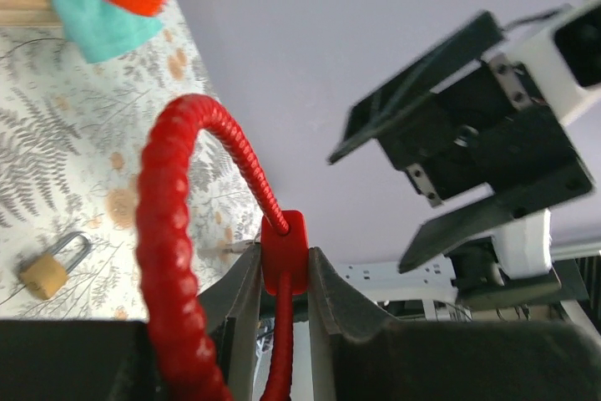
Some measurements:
Give me the width of the brass padlock, please. (in mm) Roughly is fine. Answer in JSON. -> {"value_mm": 25}
